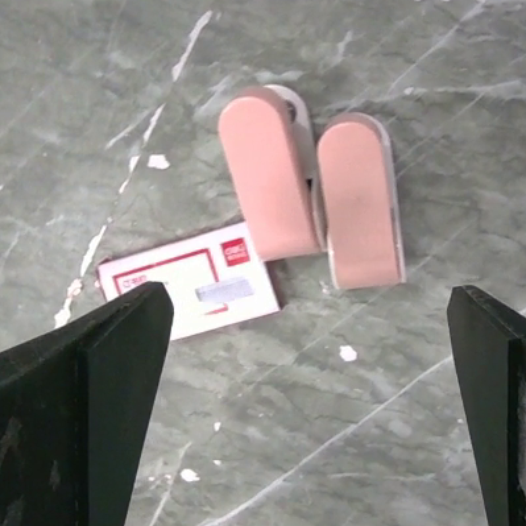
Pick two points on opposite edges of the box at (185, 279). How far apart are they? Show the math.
True size ~ 3.8 cm
Edges: (175, 243), (200, 333)
Size in the image = sqrt((200 - 175)**2 + (333 - 243)**2) = 93 px
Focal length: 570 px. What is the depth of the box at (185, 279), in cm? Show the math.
Depth = focal length * true size / size in the image = 570 * 3.8 / 93 = 23.3 cm
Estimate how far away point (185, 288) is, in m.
0.23
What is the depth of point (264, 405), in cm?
25.0
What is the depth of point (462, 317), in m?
0.13
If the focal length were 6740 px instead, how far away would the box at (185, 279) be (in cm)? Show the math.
Depth = focal length * true size / size in the image = 6740 * 3.8 / 93 = 275.4 cm
